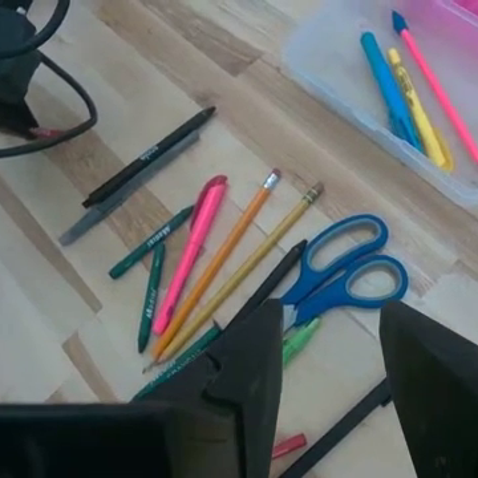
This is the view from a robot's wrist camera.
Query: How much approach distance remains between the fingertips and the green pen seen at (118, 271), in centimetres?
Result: 22.2 centimetres
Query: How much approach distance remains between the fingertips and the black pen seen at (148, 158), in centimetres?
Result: 28.6 centimetres
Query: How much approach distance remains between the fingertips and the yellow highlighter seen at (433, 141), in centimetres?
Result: 25.6 centimetres
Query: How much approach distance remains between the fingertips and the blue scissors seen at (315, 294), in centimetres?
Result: 19.2 centimetres
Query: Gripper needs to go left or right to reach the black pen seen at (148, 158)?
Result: left
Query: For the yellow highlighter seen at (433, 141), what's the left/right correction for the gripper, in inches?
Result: right 4.1 inches
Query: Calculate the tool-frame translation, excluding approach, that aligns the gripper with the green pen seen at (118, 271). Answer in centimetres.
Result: left 15.1 centimetres / down 8.9 centimetres
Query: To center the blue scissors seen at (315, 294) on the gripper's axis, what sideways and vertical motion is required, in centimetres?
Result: right 0.7 centimetres / down 9.4 centimetres
